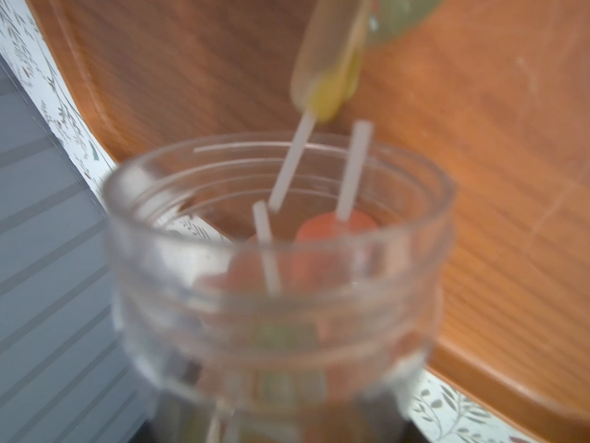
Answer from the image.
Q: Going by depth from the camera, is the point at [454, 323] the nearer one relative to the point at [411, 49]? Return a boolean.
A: false
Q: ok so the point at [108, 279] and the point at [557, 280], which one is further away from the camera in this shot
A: point at [108, 279]
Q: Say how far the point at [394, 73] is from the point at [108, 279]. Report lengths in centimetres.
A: 44.2
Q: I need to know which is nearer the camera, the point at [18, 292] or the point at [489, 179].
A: point at [489, 179]
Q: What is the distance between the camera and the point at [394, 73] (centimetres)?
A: 6.8
